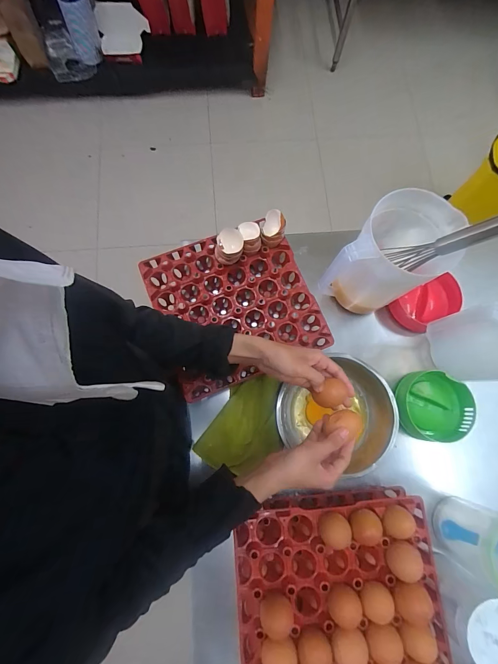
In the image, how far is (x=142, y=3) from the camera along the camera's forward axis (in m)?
1.371

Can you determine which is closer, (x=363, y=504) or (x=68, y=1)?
(x=363, y=504)

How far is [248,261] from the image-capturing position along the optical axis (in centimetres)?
59.3

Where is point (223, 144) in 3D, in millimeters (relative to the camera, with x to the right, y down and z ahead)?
(-138, -1023, 1689)

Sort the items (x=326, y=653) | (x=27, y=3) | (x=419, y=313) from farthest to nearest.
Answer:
(x=27, y=3) → (x=419, y=313) → (x=326, y=653)

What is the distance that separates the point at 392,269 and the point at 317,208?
5.772 feet

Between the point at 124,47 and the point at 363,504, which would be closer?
the point at 363,504

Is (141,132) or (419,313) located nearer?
(419,313)

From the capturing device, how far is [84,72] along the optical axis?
4.520ft

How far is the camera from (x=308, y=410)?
0.578 metres

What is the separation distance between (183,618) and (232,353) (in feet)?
5.035

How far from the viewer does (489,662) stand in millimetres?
395

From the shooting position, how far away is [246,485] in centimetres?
40.1

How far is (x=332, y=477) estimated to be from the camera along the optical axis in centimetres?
42.0

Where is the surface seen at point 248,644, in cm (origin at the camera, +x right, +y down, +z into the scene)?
(-0.1, 44.3, 43.9)

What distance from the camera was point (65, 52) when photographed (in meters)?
1.331

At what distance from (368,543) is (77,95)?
196.9cm

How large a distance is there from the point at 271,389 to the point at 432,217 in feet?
1.235

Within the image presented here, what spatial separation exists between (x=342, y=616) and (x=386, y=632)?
0.199ft

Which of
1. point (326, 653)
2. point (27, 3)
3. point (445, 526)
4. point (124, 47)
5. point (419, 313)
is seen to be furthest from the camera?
point (124, 47)

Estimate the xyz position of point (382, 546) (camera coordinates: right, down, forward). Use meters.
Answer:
(0.193, 0.309, 0.447)

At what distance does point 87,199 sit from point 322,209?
1.420 metres

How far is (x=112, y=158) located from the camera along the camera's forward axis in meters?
1.582
